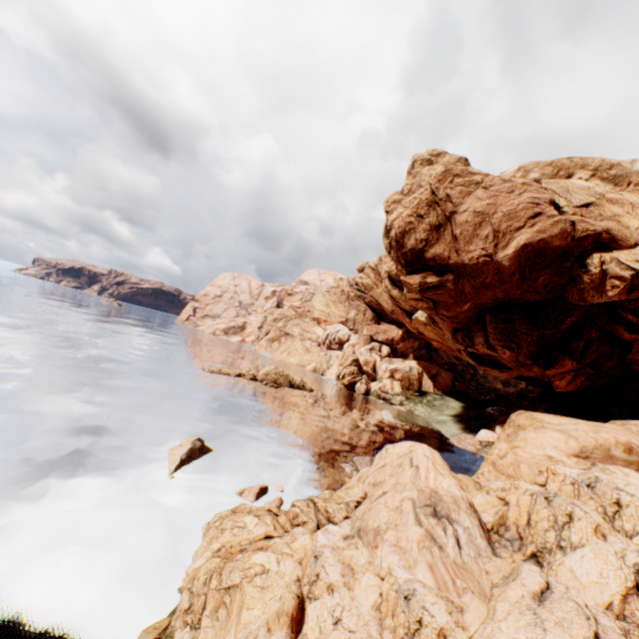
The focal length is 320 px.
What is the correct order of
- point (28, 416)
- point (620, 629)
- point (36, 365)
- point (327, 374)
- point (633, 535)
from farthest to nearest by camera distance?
point (327, 374), point (36, 365), point (28, 416), point (633, 535), point (620, 629)

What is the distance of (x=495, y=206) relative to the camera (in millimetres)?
33531

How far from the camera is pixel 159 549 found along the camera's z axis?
1105cm

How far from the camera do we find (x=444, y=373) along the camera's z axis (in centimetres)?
7125

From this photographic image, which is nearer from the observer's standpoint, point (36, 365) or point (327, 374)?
point (36, 365)

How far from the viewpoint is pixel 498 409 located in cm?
5228

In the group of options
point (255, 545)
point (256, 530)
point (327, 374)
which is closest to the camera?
point (255, 545)

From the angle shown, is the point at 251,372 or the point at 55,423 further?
the point at 251,372

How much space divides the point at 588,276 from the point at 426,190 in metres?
20.0

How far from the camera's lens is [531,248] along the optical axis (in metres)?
31.2

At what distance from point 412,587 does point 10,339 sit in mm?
42931

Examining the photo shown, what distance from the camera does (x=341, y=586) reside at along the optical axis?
723cm

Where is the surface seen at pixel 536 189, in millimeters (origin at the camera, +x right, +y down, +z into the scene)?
(22812, -13687, 33562)

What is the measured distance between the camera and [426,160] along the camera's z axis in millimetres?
49031

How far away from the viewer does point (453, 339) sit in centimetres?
4569

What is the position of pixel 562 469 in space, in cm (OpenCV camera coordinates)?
(684, 423, 899)

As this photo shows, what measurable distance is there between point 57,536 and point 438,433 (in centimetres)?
4364

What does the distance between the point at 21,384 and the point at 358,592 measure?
26.2 meters

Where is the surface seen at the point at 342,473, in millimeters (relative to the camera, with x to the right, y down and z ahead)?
(1368, 8992, 18625)

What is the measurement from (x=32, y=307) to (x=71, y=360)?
42261mm

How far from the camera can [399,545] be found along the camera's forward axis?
7410 mm

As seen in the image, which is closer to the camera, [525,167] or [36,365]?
[36,365]

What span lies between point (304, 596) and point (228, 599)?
184 centimetres
